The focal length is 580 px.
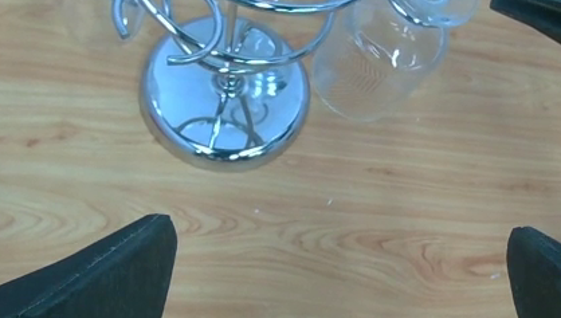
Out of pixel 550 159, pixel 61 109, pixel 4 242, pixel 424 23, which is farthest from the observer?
pixel 550 159

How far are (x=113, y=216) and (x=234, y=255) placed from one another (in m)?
0.100

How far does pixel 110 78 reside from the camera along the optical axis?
0.516m

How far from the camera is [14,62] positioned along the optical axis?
0.507 meters

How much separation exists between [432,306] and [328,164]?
15.4 cm

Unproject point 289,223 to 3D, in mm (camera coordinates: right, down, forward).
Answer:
(9, 55, 493)

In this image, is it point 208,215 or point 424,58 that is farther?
point 208,215

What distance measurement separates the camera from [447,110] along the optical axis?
1.838ft

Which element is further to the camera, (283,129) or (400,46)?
(283,129)

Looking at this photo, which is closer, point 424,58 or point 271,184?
point 424,58

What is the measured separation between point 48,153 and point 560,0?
391 millimetres

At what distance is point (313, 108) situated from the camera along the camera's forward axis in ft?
1.764

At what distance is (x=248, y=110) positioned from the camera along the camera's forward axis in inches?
19.92

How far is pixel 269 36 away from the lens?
539 mm

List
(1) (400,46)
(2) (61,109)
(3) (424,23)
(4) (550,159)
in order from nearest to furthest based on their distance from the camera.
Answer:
(3) (424,23) < (1) (400,46) < (2) (61,109) < (4) (550,159)

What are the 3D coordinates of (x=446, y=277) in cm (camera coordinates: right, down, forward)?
(14.6, 10.4, 49.7)

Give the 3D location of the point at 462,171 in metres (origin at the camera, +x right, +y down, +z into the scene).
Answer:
(0.174, 0.012, 0.539)

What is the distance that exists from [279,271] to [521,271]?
0.357 m

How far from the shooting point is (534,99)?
584 mm

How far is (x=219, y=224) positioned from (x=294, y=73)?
15.2cm

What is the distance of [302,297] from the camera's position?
47.2cm

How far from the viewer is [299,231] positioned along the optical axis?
49.3cm

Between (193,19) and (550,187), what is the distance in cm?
38.0
